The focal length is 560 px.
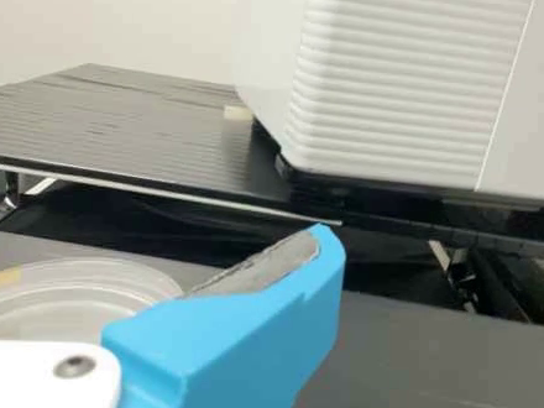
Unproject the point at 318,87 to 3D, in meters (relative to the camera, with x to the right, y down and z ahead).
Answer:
(0.028, -0.070, 0.332)

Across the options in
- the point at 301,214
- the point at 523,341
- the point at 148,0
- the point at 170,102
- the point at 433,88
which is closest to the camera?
the point at 523,341

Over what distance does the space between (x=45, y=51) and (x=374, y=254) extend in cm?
76.8

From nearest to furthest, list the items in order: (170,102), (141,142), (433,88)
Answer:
(433,88)
(141,142)
(170,102)

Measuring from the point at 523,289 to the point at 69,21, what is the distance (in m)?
0.925

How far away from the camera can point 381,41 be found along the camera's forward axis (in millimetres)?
323

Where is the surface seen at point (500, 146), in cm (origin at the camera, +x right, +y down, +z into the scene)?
(14.2, -3.6, 35.4)

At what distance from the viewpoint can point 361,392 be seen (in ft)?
0.752

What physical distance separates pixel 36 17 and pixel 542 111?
100.0 centimetres

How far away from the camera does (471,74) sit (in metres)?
0.333

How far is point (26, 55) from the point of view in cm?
109.3

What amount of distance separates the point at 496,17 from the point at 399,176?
10.7 cm

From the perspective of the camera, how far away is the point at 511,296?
0.556 meters

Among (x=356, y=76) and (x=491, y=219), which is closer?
(x=356, y=76)

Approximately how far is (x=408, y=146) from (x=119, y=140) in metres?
0.283

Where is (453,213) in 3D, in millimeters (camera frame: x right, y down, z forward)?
(140, 7, 439)

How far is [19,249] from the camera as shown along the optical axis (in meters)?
0.294

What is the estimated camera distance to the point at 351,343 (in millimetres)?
259

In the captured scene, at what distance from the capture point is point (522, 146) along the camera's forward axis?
355mm

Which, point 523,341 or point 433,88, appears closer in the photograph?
point 523,341

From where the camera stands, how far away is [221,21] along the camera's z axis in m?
1.039

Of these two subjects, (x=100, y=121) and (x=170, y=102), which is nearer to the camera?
(x=100, y=121)

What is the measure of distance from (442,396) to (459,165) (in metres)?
0.166
